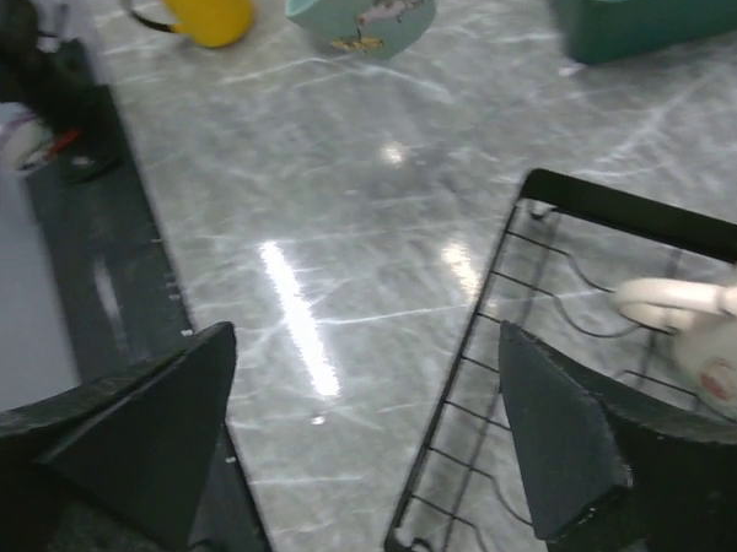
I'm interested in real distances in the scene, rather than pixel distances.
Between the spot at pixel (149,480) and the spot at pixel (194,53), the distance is 22.0 inches.
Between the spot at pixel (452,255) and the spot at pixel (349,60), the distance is 9.5 inches.
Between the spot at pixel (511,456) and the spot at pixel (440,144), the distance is 10.9 inches.
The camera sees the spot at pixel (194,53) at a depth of 21.5 inches.
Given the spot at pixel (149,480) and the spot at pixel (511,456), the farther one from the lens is the spot at pixel (511,456).
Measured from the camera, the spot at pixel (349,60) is 19.6 inches away.
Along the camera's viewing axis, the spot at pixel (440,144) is 17.6 inches out.
